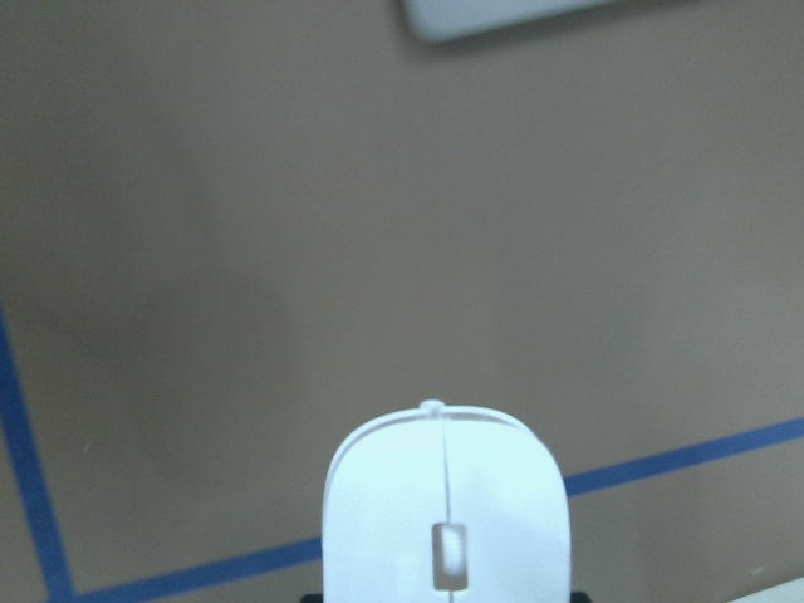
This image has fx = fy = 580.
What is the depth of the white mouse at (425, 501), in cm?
12.8
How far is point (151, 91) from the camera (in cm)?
20.8
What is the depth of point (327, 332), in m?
0.233
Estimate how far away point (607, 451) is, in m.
0.261
